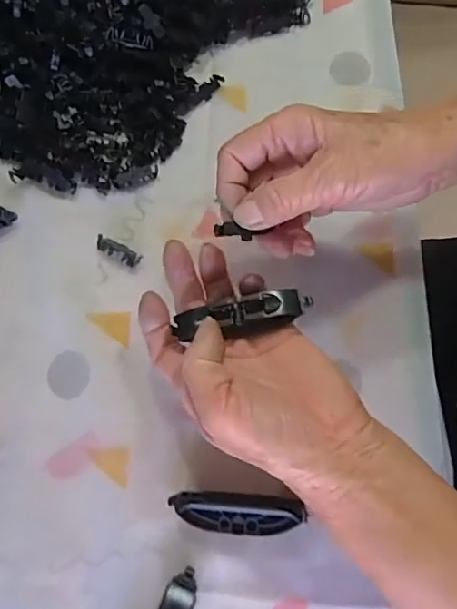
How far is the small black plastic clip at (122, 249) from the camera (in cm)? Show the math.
Endpoints: (96, 240), (139, 264)
True size ≈ 3.5 cm
Apparent size = sqrt((139 - 96)^2 + (264 - 240)^2) = 49 px
Focal length ≈ 510 px
Depth = focal length * true size / apparent size = 510 * 3.5 / 49 = 36.4 cm
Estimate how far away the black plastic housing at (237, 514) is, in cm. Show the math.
Endpoints: (169, 506), (307, 514)
True size ≈ 8.3 cm
Apparent size = sqrt((307 - 169)^2 + (514 - 506)^2) = 138 px
Depth = focal length * true size / apparent size = 510 * 8.3 / 138 = 30.7 cm
